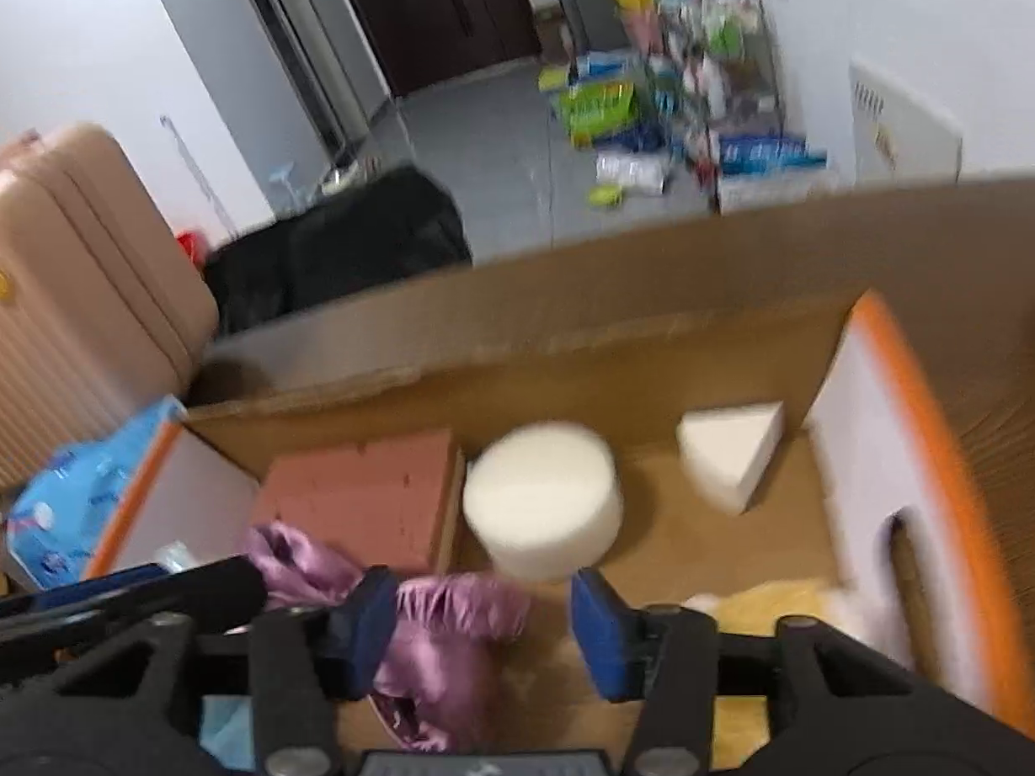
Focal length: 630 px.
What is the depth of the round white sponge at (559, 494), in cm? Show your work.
True size ≈ 6.0 cm
Edge pixels: (475, 536), (615, 467)
Size in the image = √((615 − 475)² + (536 − 467)²) = 156 px
Distance = focal length × true size / size in the image = 630 × 6.0 / 156 = 24.2 cm
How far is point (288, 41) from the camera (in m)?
2.850
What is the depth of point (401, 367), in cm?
38.2
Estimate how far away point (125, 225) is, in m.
0.374
